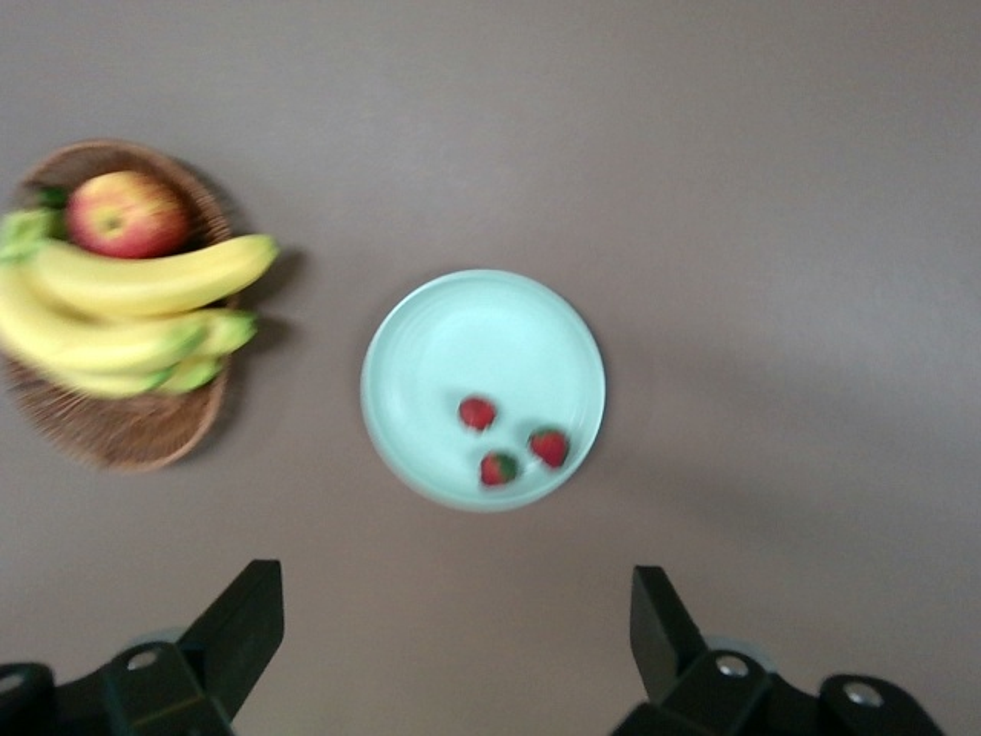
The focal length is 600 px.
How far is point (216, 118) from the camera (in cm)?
49.2
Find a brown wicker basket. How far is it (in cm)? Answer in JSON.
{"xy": [123, 437], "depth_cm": 54.1}
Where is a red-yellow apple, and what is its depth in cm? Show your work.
Pixel: (126, 210)
Opposite edges: (129, 170), (129, 258)
Size in the image = 258 - 170 = 88 px
Actual size ~ 6.6 cm
Depth = focal length * actual size / size in the image = 600 * 6.6 / 88 = 45.0 cm
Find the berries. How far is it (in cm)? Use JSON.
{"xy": [477, 414], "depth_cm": 50.5}
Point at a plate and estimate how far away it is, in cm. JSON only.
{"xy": [462, 330], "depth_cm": 50.3}
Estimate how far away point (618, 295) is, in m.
0.488
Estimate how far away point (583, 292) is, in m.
0.490
